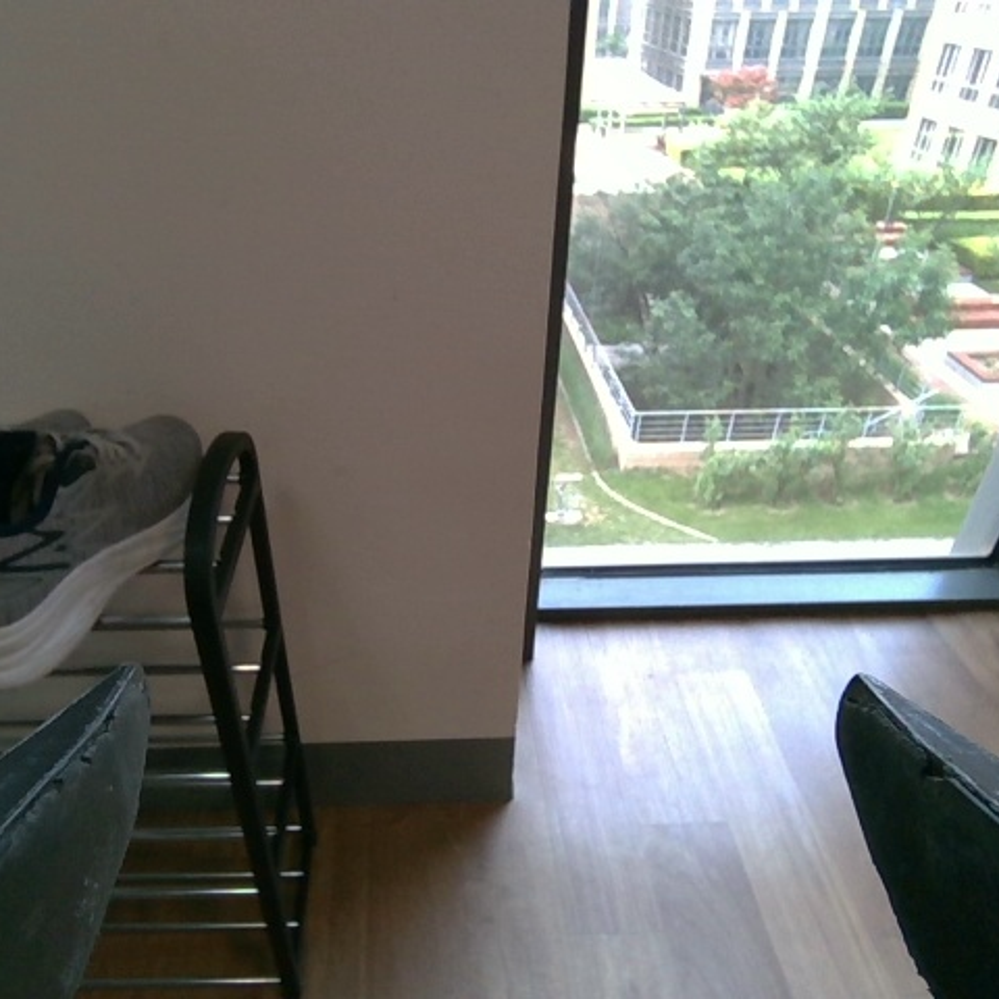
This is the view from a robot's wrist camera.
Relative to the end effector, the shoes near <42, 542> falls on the left.
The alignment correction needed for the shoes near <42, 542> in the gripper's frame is 0.214 m left and 0.166 m down.
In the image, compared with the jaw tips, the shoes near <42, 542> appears higher.
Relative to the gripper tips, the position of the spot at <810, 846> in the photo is lower.
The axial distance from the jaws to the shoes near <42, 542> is 0.295 m.
